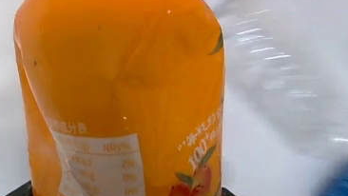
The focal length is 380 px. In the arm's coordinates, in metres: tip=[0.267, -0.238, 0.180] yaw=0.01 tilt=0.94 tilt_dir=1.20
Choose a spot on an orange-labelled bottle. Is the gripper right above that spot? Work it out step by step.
Orange-labelled bottle: pixel (125, 137)
Where the gripper would land: (128, 192)
Offset right in the picture ≈ -0.027 m
Offset up in the picture ≈ 0.022 m
Picture right, in the arm's axes = (cos(yaw), sin(yaw)) = (cos(0.01), sin(0.01)) = (1.000, 0.010)
Picture up, in the arm's axes = (-sin(yaw), cos(yaw)) = (-0.010, 1.000)
Move = offset right × picture right + offset up × picture up = -0.027 × (1.000, 0.010) + 0.022 × (-0.010, 1.000) = (-0.027, 0.022) m
Target = tip + move = (0.267, -0.238) + (-0.027, 0.022) = (0.240, -0.216) m
Length of the move = √((-0.027)² + 0.022²) = 0.035 m
Lined up (within 0.02 m)? 0.035 ≥ 0.02, so no
